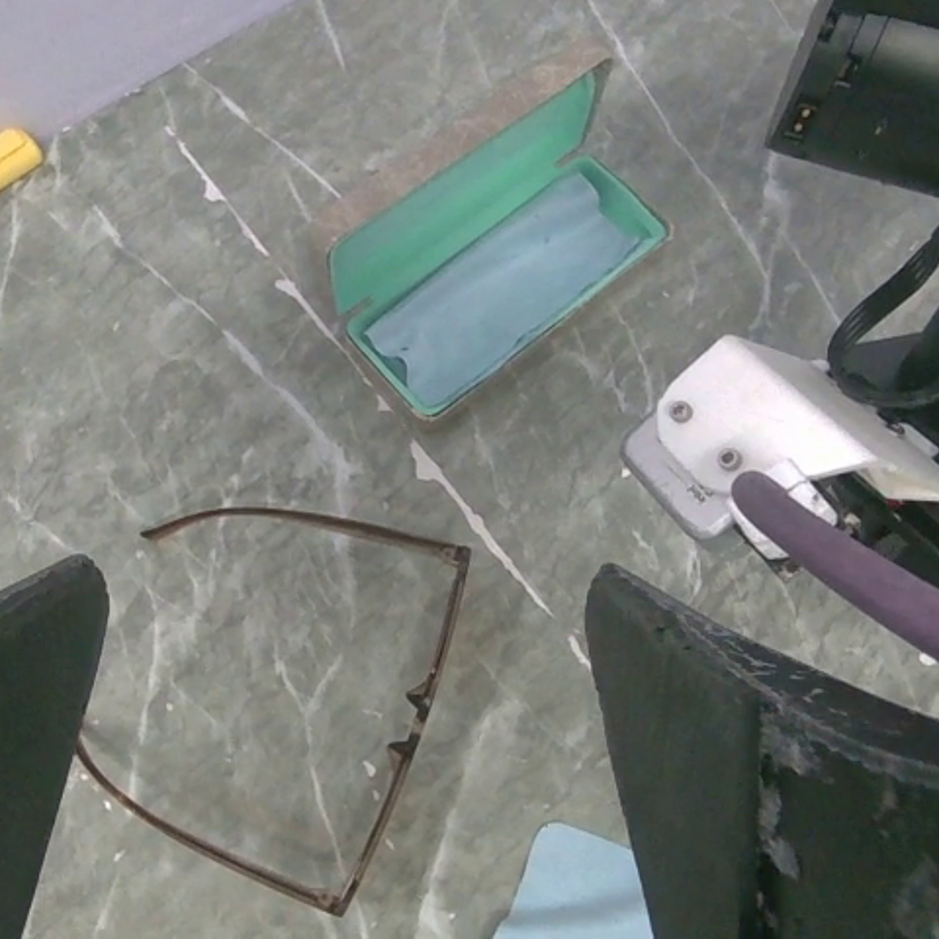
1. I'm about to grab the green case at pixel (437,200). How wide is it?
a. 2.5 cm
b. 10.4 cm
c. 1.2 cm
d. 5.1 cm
b
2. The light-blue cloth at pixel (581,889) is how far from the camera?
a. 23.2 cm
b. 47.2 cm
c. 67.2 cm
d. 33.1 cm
d
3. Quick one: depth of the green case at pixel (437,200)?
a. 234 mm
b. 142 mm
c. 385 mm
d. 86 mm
c
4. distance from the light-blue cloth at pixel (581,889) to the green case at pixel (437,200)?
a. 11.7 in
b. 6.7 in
a
